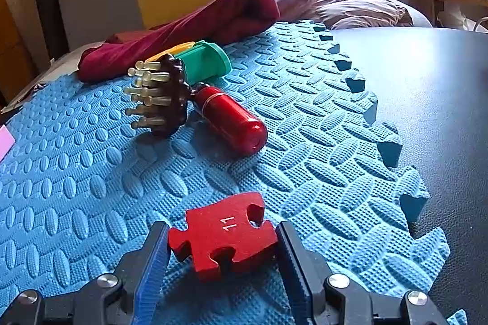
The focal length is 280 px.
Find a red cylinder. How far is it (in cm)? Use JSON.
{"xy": [241, 129], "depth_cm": 16.7}
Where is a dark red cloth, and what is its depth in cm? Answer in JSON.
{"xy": [244, 11], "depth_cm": 32.8}
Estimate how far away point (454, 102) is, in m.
0.20
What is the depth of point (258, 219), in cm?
12.8
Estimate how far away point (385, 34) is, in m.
0.36
